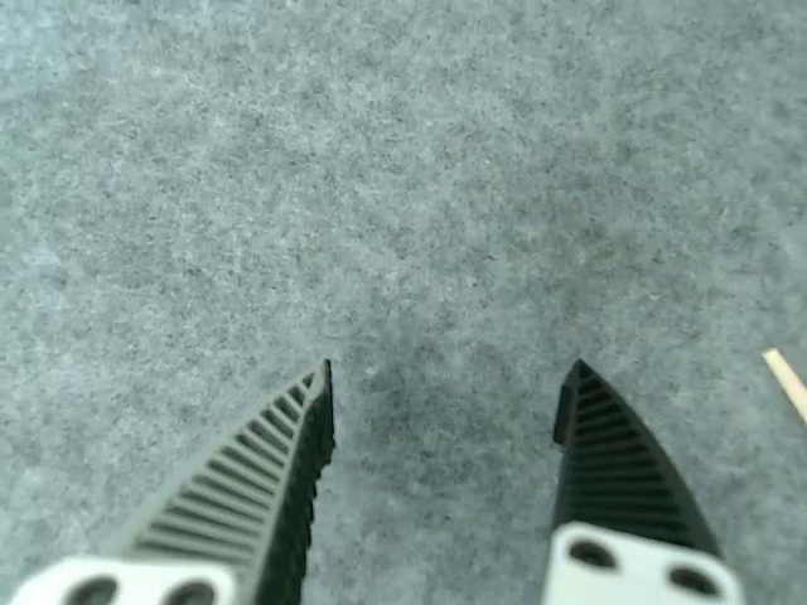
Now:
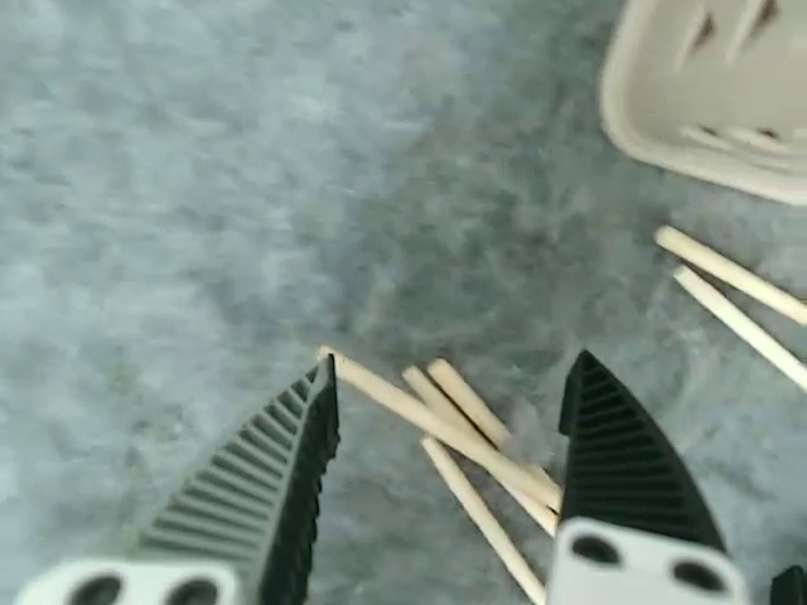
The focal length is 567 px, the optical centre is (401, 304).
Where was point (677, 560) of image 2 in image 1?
on the gripper
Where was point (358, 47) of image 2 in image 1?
[684, 394]
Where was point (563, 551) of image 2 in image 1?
on the gripper
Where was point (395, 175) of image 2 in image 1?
[714, 503]
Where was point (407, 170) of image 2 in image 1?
[724, 499]
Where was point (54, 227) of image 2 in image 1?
[430, 532]
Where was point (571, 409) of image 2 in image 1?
on the gripper
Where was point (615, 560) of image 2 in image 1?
on the gripper
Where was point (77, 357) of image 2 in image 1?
out of view
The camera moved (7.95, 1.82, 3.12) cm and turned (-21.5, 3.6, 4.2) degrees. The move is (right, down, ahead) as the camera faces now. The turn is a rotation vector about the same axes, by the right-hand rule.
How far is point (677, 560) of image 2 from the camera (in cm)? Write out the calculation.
Match in image 1: it moves with the camera, so can't triangulate
Depth: about 7.4 cm
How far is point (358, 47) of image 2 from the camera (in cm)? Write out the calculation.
Match in image 1: (684, 394)
Lens distortion: small
Corrected for the turn = (684, 394) rotated by (21.5, -3.6, -4.2) degrees = (643, 159)
Shift in x = 643 - 358 = 285 px
Pixels from centre = 643 - 401 = 242 px
Depth = (focal length * move right - pixels from centre * move ahead) / shift = (567 * 7.95 - 242 * 3.12) / 285 = (4507.65 - 755.04) / 285 = 3752.61 / 285 = 13.2 cm
